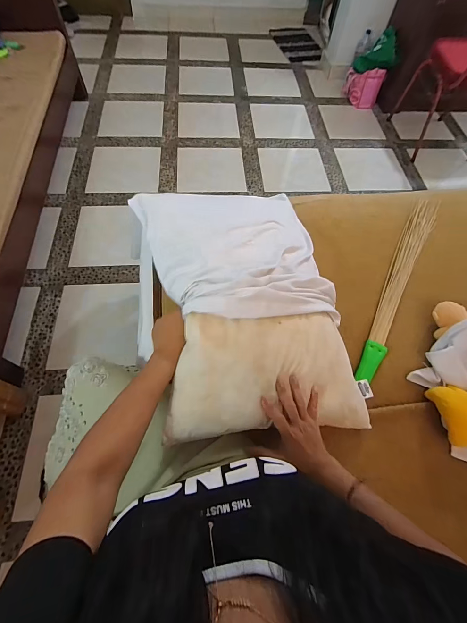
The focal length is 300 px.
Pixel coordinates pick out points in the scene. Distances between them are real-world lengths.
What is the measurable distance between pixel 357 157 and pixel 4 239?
6.824 ft

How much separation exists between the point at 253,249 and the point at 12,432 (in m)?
1.159

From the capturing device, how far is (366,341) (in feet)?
2.415

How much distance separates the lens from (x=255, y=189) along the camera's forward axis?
70.48 inches

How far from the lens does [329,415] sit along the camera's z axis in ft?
1.893

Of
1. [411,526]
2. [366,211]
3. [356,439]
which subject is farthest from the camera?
[366,211]

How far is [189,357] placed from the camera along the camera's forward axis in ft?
1.637

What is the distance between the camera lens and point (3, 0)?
1.661 metres

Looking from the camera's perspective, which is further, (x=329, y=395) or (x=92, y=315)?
(x=92, y=315)

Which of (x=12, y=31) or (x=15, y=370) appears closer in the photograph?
(x=15, y=370)

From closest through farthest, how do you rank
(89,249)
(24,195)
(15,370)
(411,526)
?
(411,526) < (15,370) < (24,195) < (89,249)

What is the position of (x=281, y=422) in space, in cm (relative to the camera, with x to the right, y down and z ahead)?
(8.4, 19.3, 52.4)

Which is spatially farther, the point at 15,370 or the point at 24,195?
the point at 24,195

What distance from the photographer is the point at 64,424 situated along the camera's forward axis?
652 mm

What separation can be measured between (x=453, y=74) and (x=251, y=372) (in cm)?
229.3

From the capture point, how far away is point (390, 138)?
2.238 metres

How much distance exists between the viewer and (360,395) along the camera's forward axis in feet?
2.083

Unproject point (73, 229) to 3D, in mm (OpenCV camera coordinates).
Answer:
(-847, -435, 1590)

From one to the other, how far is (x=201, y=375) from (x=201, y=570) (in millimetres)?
279

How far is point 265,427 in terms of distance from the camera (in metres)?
0.542

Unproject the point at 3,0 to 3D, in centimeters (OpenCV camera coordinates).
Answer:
(-127.2, -171.8, 166.3)

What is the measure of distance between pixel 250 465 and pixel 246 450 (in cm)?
21.3

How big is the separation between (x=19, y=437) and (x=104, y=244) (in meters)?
0.920
